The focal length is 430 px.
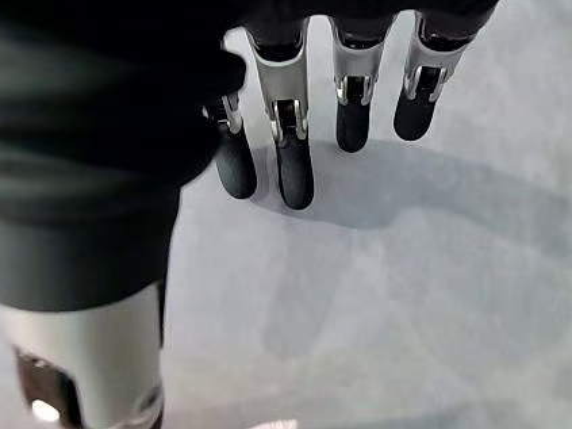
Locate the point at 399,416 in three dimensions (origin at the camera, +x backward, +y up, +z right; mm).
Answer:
(-211, -105, 59)

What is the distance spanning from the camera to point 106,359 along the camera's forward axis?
7.0cm

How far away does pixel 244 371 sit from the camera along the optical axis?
0.565 ft

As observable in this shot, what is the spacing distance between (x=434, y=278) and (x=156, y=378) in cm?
16.2

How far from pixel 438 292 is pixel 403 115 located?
102mm

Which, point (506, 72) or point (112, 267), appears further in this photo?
point (506, 72)

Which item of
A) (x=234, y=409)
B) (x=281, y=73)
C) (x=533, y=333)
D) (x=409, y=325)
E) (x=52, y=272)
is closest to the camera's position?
(x=52, y=272)

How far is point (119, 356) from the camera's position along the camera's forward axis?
72 millimetres

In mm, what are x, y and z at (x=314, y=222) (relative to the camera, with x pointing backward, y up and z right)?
(-179, -3, 12)

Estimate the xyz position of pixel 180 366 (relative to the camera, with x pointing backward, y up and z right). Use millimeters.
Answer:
(-161, -57, -40)

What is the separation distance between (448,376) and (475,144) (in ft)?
0.41

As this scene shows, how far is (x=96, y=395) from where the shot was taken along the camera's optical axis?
72 millimetres

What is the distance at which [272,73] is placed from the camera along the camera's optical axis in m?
0.12

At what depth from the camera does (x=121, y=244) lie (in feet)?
0.21

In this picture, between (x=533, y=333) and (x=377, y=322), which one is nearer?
(x=377, y=322)

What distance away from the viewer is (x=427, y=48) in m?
0.12

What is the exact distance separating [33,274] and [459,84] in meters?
0.20

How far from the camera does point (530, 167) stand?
229 mm

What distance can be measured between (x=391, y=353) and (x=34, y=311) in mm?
175

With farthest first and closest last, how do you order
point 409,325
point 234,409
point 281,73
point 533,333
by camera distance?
1. point 533,333
2. point 409,325
3. point 234,409
4. point 281,73

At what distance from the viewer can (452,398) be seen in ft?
0.74

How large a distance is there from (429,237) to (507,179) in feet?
0.19

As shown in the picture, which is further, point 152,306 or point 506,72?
point 506,72
